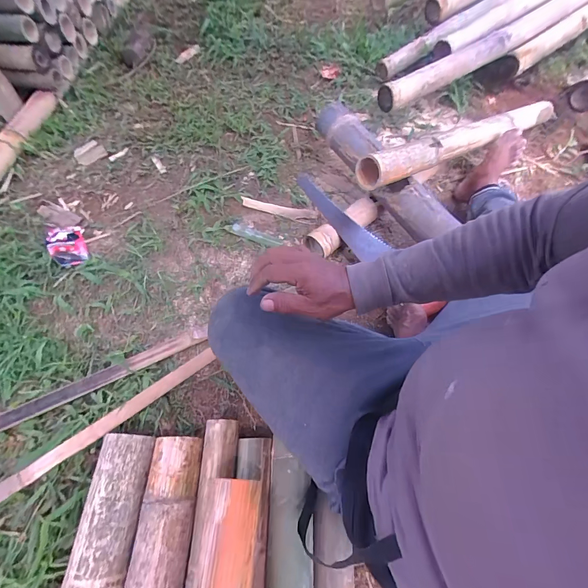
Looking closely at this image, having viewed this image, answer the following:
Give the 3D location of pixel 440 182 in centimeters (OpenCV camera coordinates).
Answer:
(46.6, -35.3, 103.9)

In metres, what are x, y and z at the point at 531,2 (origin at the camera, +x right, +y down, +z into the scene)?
(1.058, -1.299, 1.454)

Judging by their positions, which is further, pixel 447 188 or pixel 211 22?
pixel 211 22

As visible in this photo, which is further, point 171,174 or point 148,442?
point 171,174

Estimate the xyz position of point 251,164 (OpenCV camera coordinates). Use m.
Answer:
(-0.129, -0.395, 0.997)

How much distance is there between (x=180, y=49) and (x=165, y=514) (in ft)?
5.180

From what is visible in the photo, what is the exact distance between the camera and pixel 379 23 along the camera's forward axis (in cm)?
143.6

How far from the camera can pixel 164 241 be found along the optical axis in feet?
2.753

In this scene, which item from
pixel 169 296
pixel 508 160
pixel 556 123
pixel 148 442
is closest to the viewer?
pixel 148 442

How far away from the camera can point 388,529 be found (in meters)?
0.328

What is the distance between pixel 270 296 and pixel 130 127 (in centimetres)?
98.3

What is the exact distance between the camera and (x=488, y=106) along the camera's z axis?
1.311m

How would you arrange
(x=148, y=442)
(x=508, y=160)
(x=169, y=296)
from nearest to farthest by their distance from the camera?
(x=148, y=442), (x=169, y=296), (x=508, y=160)

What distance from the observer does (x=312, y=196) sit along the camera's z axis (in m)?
0.837

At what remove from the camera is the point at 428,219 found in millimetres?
743

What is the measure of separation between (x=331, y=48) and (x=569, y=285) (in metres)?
1.512

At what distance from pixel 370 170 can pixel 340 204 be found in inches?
9.56

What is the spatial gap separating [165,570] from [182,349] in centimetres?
36.0

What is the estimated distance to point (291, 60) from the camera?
1.277 m

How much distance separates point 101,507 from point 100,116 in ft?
3.730

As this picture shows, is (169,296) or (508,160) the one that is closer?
(169,296)

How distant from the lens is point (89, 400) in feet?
2.106

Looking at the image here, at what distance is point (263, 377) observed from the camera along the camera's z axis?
0.434 metres
